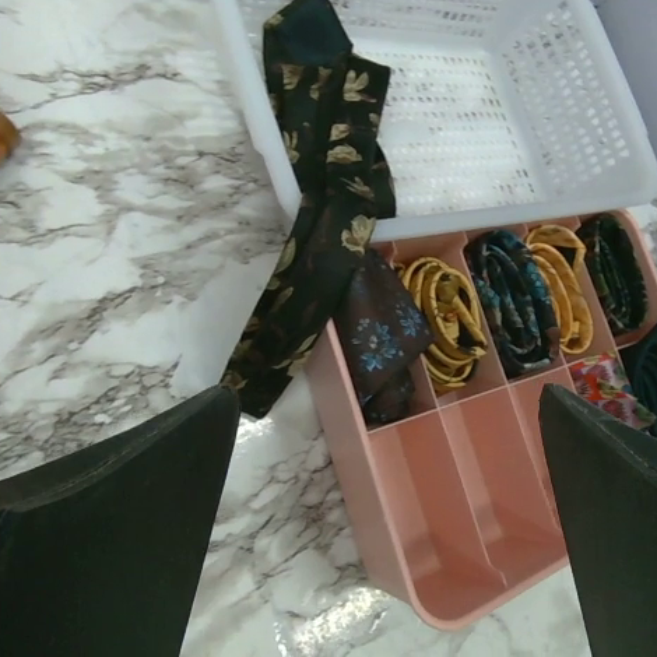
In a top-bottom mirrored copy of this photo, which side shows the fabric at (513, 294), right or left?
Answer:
Right.
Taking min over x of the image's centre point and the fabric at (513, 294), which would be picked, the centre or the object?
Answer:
The centre.
